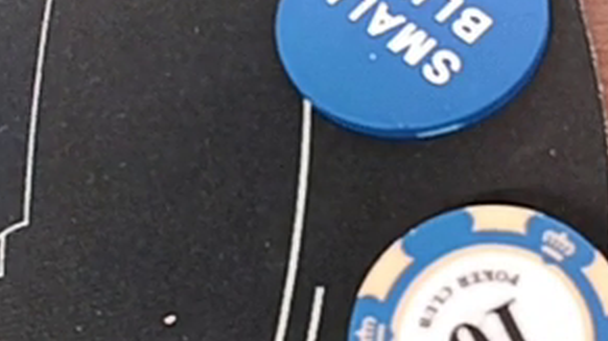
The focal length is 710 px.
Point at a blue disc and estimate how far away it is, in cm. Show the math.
Position in the image: (412, 17)
Opposite edges: (276, 23), (548, 23)
Size in pixels = 548 - 276 = 272 px
Actual size ≈ 4.8 cm
Depth = focal length × actual size / size in pixels = 710 × 4.8 / 272 = 12.5 cm
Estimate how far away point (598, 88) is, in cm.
11.7
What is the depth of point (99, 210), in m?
0.12
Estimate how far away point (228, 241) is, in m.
0.12
